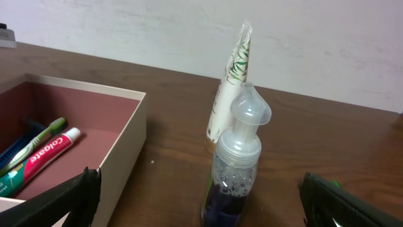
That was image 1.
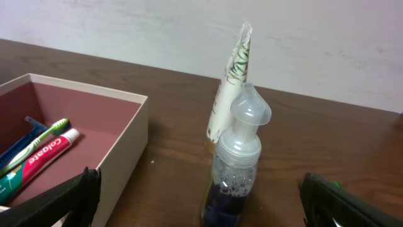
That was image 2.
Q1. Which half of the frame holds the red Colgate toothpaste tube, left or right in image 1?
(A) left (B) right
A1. (A)

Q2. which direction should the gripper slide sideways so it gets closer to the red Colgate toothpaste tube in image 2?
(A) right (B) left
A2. (B)

